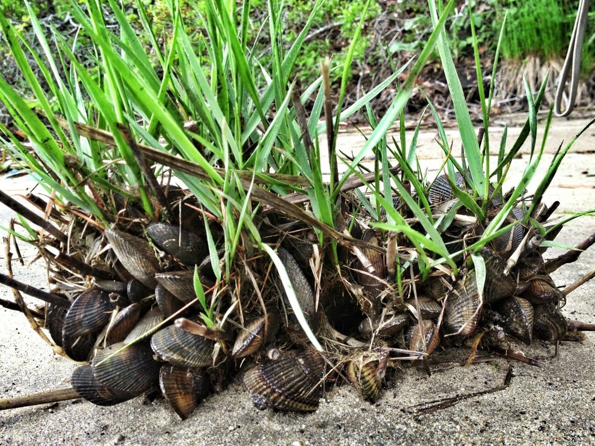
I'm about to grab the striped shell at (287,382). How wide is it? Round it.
5 cm
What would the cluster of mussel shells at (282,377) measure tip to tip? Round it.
40 cm
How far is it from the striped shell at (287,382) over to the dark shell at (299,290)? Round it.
7 cm
